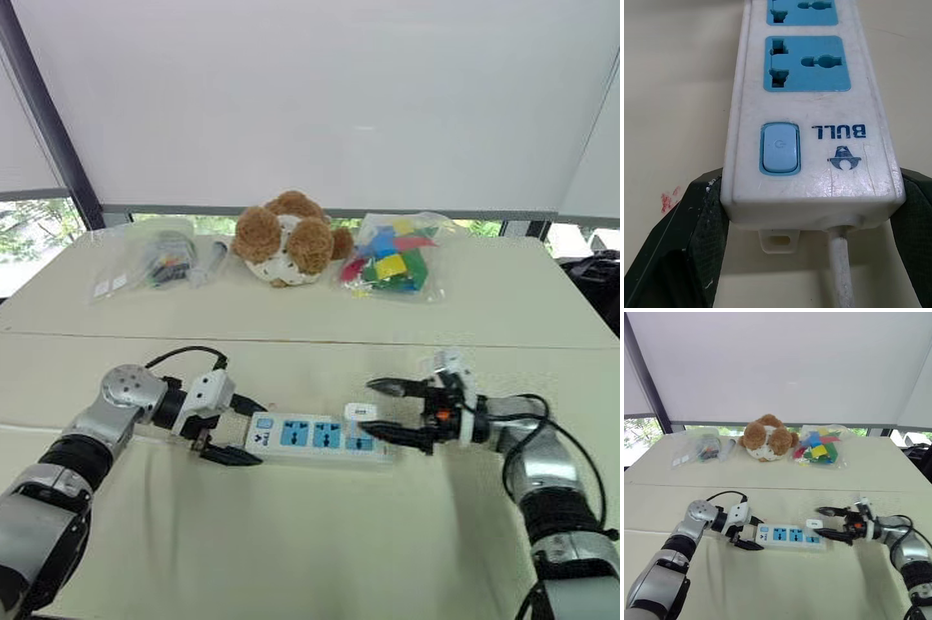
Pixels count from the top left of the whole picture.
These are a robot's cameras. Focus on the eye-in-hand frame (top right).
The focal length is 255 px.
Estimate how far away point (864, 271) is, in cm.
9.2
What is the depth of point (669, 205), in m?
0.111
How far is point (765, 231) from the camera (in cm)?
9.1
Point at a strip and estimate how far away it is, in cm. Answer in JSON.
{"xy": [809, 127], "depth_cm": 8.7}
